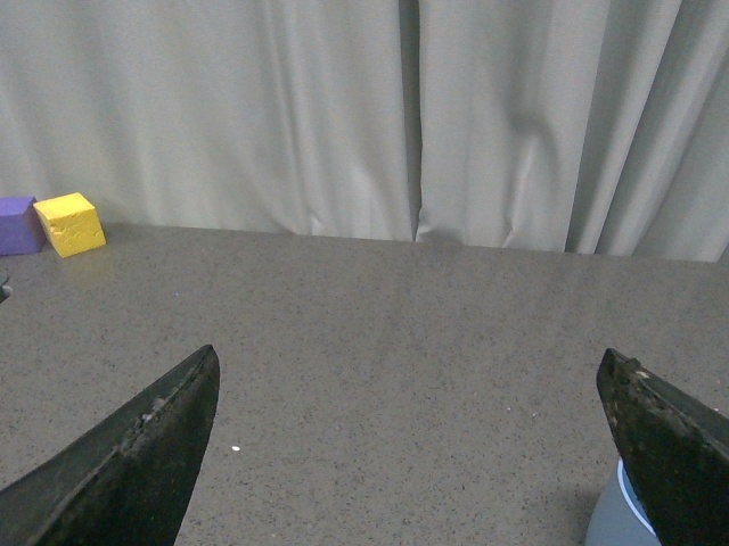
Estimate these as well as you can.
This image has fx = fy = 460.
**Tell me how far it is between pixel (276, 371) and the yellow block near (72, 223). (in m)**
about 0.36 m

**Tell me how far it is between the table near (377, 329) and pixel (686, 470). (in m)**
about 0.45 m

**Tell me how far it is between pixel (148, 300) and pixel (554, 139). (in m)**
about 0.55 m

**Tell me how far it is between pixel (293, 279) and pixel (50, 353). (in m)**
about 0.28 m

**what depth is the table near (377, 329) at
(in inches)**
about 20 in

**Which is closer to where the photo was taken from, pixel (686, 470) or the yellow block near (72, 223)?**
pixel (686, 470)

